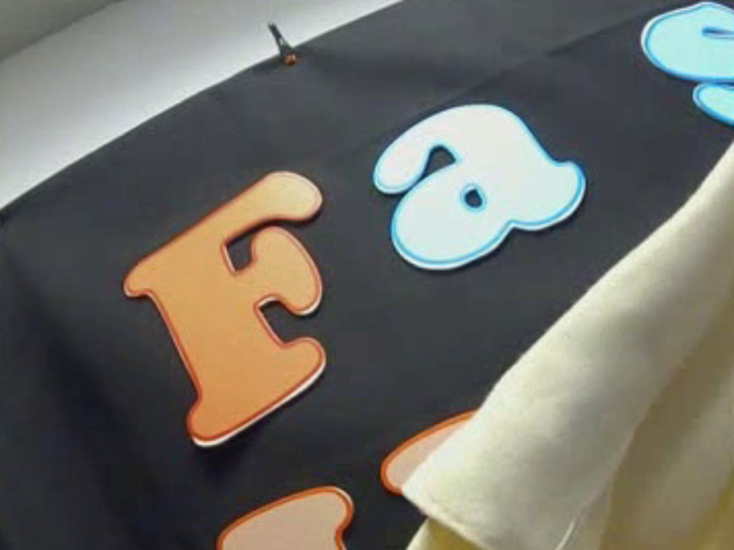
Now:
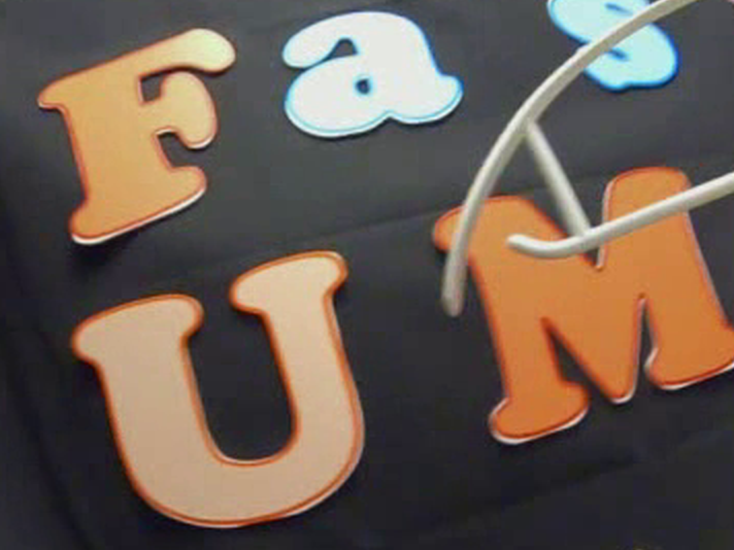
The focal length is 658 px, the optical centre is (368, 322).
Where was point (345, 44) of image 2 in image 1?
[438, 153]
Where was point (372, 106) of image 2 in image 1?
[488, 219]
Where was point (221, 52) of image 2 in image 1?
[305, 194]
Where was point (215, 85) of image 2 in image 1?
[308, 235]
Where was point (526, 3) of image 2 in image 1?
[620, 53]
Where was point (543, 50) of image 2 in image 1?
[658, 104]
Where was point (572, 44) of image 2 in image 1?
[687, 87]
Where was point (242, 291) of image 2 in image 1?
[393, 471]
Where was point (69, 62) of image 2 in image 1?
[146, 240]
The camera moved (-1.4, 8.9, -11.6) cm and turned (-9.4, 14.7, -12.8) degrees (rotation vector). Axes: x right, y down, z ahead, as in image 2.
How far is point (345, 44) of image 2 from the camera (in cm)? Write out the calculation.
Match in image 1: (438, 153)
Lens distortion: too large to triangulate
Estimated depth: about 87.7 cm
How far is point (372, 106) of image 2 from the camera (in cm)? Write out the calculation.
Match in image 1: (488, 219)
Lens distortion: too large to triangulate
Estimated depth: about 85.3 cm
